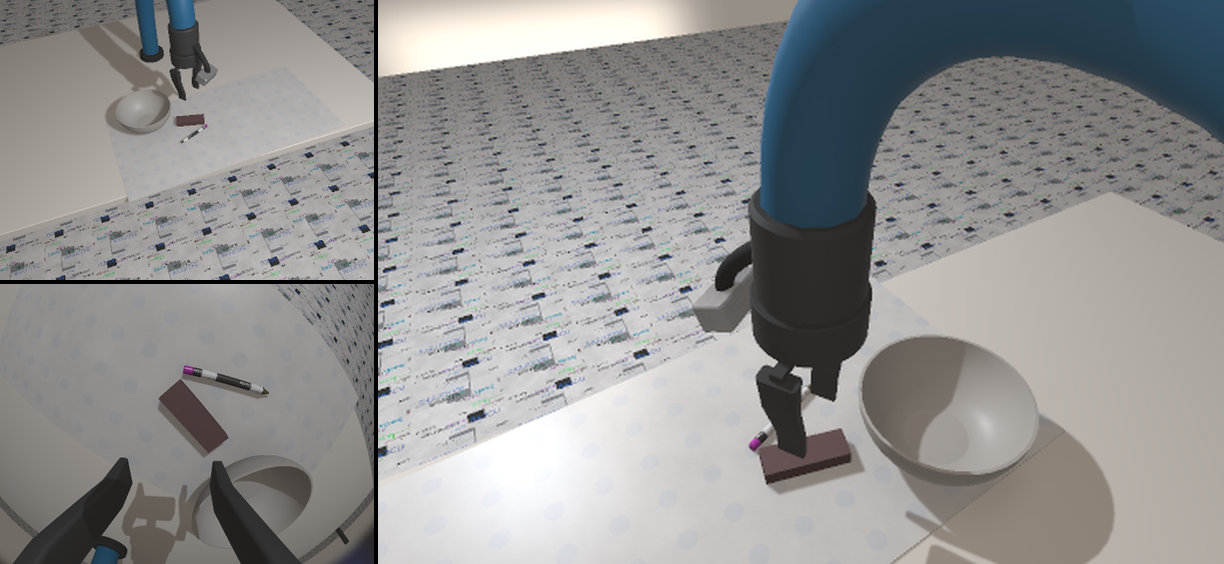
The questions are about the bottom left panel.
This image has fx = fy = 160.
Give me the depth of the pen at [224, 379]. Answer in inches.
6.3 in from the camera.

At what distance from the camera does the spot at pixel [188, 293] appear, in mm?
About 135 mm from the camera.

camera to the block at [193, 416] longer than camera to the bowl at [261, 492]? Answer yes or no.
no

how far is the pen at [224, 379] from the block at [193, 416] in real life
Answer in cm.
Best guess: 4.9 cm.

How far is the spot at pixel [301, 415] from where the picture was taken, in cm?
The depth is 18.2 cm.

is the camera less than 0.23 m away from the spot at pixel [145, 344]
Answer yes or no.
yes

